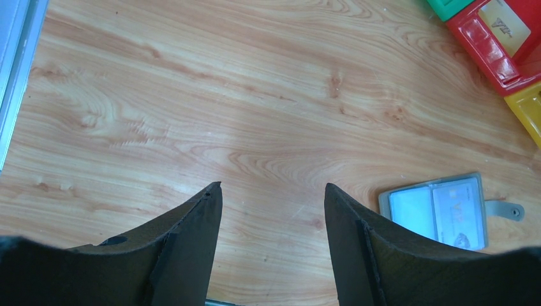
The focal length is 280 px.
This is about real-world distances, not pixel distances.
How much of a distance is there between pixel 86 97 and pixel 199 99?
0.118 meters

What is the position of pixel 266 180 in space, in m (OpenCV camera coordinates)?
(-0.010, 0.029, 0.325)

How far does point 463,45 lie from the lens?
0.330 meters

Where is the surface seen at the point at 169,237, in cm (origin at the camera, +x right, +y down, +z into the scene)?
(-3.0, 2.3, 7.6)

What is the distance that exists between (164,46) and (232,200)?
0.617 ft

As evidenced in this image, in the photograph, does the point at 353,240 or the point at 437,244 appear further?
the point at 353,240

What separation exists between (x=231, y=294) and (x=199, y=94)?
235mm

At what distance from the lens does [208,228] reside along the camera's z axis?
0.115 meters

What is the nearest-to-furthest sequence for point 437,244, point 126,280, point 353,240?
point 126,280, point 437,244, point 353,240

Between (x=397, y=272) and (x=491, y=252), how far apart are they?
42.9 cm

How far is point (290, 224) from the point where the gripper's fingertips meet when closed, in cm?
19.4

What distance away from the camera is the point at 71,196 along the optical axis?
0.293m

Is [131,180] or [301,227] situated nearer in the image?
[131,180]

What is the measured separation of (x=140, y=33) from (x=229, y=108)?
12.5cm

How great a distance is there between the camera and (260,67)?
32.0 cm

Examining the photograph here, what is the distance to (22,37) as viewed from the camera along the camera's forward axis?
288mm

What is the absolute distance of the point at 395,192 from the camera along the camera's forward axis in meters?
0.338

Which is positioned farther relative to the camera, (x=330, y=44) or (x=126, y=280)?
(x=330, y=44)

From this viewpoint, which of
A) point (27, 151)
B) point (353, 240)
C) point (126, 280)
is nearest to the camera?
point (126, 280)

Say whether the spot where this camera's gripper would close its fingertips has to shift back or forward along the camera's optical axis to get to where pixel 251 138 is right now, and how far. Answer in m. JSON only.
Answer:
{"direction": "forward", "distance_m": 0.172}

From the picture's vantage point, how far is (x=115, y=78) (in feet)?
0.973

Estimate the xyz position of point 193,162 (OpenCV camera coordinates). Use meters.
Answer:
(-0.093, 0.008, 0.312)

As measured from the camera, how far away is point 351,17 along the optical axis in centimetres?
33.5

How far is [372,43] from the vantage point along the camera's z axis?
0.340m

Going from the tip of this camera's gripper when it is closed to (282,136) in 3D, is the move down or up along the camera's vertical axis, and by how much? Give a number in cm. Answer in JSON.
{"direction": "up", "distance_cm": 4.1}

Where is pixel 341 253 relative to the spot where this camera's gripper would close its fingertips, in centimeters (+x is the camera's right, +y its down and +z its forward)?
(2.8, 2.2, -3.9)

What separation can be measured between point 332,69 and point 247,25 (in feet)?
0.372
